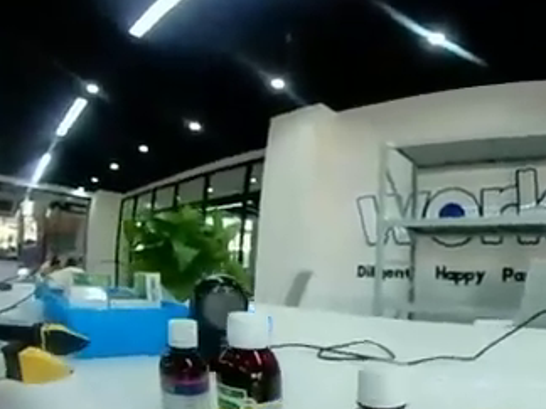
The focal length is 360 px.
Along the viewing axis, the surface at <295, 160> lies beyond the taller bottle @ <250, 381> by 3.47 m.
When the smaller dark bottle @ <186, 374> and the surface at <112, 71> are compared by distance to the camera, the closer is the smaller dark bottle @ <186, 374>.
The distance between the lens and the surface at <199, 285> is 0.51 m.
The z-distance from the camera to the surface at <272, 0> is 2.44 m.
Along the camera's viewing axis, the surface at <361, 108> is 3.42 m out.
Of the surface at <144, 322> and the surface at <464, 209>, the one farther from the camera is the surface at <464, 209>.
